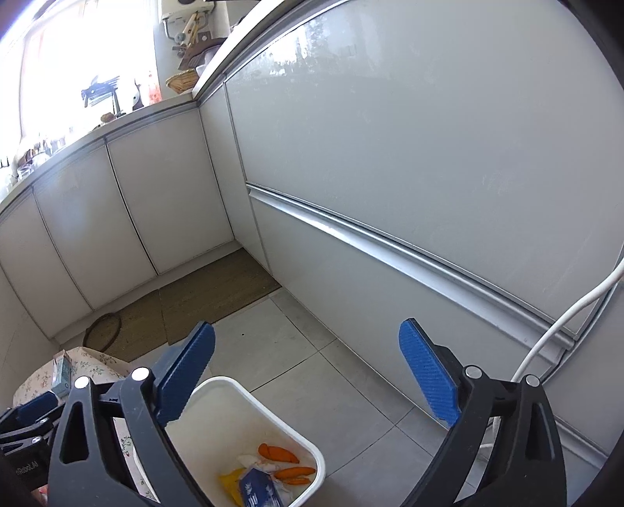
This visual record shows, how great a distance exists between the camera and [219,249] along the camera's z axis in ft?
3.493

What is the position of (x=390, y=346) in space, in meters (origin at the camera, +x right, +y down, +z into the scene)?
(0.140, 0.148, 0.367)

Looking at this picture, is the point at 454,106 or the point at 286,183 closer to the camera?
the point at 454,106

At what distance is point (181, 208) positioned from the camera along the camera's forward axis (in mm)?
874

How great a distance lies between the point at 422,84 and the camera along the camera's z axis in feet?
0.482

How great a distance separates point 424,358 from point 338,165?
0.874ft

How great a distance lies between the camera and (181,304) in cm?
86.7

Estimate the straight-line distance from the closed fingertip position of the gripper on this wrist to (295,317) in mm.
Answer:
629

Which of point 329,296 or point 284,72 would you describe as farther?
point 329,296

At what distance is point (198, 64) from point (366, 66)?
74.6 cm

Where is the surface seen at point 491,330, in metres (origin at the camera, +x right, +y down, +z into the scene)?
(0.189, 0.073, 0.184)

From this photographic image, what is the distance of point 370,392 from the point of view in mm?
492

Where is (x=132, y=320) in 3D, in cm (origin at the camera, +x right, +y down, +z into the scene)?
(-74.8, 26.6, 80.6)

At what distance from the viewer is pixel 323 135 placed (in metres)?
0.288

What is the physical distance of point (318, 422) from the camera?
1.487 ft

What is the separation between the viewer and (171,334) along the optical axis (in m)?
0.733

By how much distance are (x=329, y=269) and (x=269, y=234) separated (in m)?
0.259

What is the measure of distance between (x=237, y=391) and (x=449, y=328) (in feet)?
0.977

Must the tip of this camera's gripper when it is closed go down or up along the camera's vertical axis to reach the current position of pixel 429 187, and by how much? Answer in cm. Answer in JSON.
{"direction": "up", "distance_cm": 10.3}

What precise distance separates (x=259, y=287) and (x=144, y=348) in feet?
1.681

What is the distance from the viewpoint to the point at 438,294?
236mm

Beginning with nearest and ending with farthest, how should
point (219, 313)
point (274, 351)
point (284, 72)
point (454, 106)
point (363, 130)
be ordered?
point (454, 106)
point (363, 130)
point (284, 72)
point (274, 351)
point (219, 313)

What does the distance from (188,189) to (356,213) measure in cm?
80.7

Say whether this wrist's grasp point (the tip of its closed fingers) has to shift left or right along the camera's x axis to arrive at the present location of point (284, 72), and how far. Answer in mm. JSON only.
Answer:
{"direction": "left", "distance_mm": 36}

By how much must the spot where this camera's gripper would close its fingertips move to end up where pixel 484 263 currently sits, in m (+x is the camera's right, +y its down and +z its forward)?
(0.160, -0.032, 0.045)

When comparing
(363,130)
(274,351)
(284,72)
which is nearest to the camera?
(363,130)

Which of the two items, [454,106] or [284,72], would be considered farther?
[284,72]
